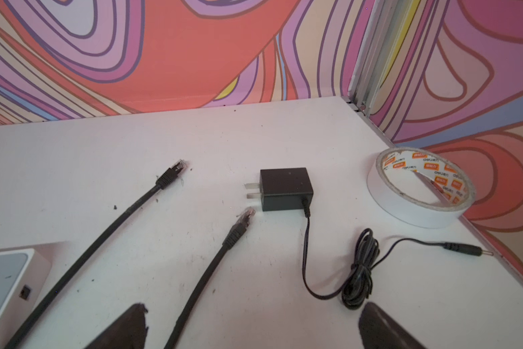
If I drag the black adapter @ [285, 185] straight away from the tape roll, which way does it move in the image, left or right?
(a) left (b) right
Answer:
(a) left
If a tape measure were stretched from the tape roll to the black adapter, which way would it unroll in the image, right or left?
(a) left (b) right
Answer:
(a) left
